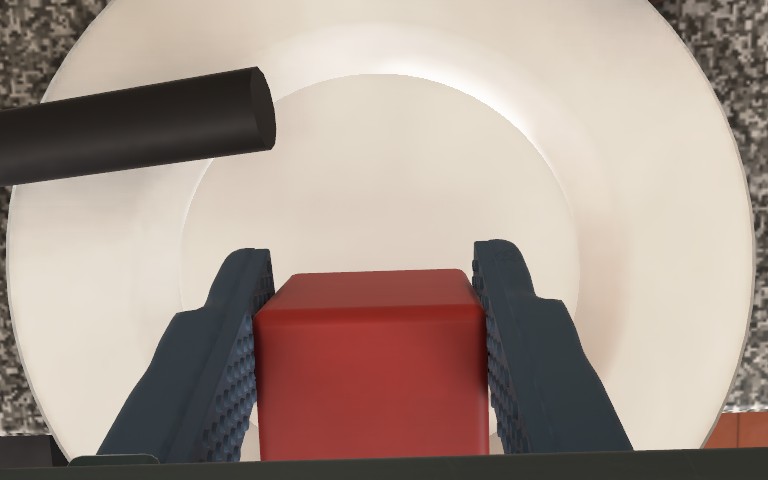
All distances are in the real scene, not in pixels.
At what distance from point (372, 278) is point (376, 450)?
1.78 inches

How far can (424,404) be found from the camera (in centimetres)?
13.5

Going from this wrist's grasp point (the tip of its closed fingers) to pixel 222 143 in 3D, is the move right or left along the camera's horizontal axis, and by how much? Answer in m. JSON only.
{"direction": "left", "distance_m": 0.039}

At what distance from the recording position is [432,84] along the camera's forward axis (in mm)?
236

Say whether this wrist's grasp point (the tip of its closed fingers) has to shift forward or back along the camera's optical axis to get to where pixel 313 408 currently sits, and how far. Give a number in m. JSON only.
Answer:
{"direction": "back", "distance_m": 0.028}

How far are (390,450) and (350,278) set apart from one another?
0.154 feet

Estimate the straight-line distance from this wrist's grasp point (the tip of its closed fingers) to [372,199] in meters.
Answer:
0.082

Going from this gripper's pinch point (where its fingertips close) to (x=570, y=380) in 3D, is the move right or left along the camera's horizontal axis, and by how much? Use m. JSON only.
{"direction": "right", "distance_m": 0.032}

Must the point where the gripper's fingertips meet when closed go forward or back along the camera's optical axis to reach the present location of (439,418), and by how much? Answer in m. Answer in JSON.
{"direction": "back", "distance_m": 0.028}

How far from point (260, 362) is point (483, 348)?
0.148 ft

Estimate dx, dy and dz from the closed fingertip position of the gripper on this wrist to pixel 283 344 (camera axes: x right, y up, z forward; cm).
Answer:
(-1.8, -1.1, -2.9)

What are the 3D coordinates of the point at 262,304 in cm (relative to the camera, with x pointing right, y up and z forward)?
(-2.7, -1.4, 14.6)

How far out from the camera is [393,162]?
0.240 metres

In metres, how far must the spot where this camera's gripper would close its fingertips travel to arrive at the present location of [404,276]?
0.009

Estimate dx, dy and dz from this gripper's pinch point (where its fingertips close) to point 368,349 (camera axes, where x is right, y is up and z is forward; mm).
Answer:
(-1, -12, -30)

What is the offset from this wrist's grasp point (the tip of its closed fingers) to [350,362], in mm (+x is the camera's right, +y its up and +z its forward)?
(-4, -15, -29)

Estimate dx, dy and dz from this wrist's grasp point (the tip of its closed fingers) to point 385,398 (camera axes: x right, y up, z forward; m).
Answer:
(0.003, -0.022, -0.028)

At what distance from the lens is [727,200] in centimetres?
22.8

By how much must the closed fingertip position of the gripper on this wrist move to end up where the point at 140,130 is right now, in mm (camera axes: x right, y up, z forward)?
(-60, 38, 7)

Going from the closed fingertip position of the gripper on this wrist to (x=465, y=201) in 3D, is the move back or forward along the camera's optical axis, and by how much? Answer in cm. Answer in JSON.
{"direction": "forward", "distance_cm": 7.8}
